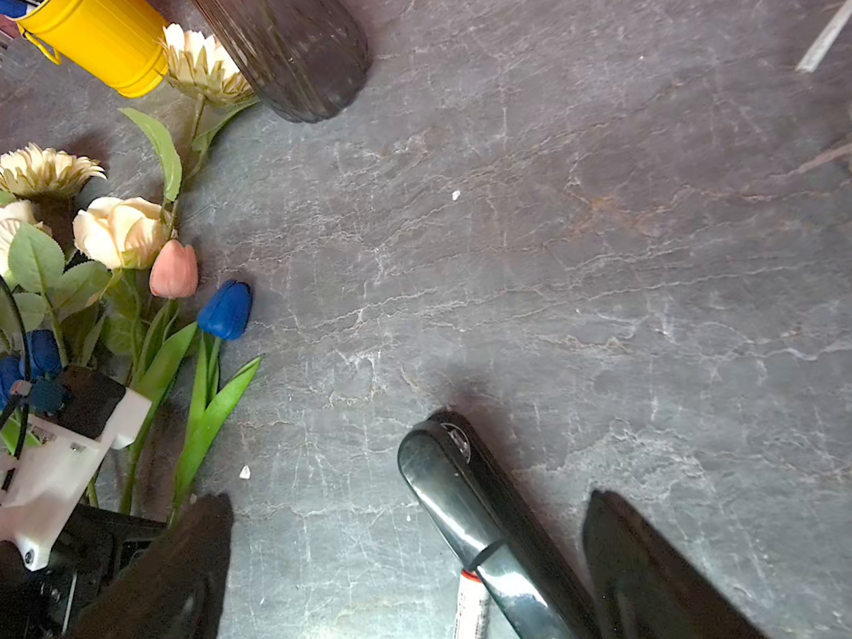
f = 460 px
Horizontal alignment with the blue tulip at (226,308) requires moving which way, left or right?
Left
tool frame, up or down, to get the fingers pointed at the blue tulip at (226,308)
Down
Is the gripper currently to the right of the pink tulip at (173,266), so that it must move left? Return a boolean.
True
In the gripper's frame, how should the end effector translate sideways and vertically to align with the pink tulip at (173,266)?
Left: 18.9 cm, then down: 8.3 cm
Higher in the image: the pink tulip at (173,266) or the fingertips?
The pink tulip at (173,266)
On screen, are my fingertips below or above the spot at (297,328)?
Below
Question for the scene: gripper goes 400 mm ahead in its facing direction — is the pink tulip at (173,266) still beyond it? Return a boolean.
False
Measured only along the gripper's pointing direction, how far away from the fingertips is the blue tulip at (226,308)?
23.1 cm
